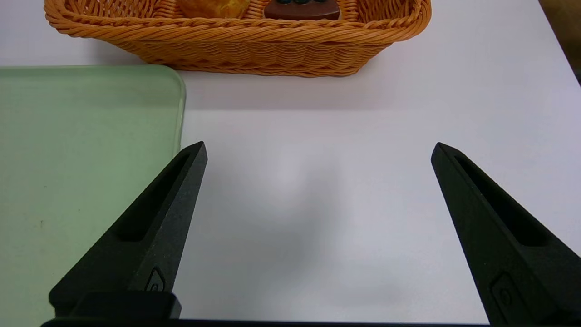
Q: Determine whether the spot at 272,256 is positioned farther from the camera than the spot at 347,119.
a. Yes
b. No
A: b
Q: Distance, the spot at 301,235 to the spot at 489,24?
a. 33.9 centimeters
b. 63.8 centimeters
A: a
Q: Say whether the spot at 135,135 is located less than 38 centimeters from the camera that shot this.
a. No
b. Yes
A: b
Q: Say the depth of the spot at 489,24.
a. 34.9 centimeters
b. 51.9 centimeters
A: a
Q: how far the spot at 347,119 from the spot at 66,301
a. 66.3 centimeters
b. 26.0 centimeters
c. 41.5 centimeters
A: b
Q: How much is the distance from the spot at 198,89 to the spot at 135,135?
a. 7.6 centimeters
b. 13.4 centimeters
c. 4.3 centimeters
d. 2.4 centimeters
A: a
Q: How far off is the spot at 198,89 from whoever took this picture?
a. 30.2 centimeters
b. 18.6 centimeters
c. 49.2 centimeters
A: a
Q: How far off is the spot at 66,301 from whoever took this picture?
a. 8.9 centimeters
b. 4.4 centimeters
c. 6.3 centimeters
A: c
